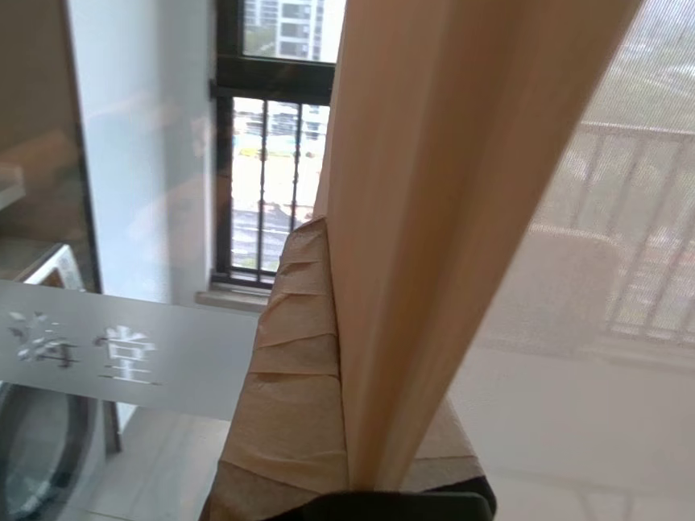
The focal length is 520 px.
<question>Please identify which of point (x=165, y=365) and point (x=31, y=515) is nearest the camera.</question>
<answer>point (x=165, y=365)</answer>
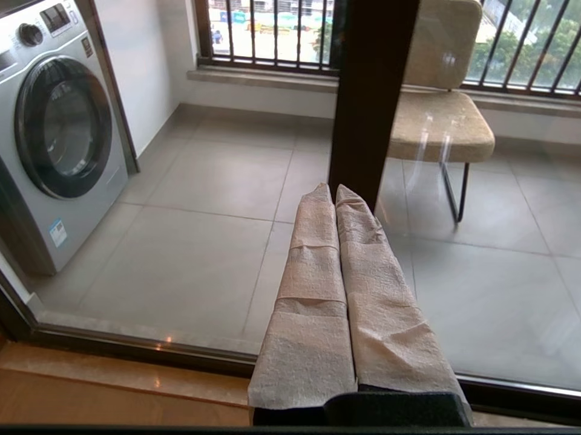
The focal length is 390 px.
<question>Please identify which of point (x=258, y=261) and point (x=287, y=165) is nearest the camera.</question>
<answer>point (x=258, y=261)</answer>
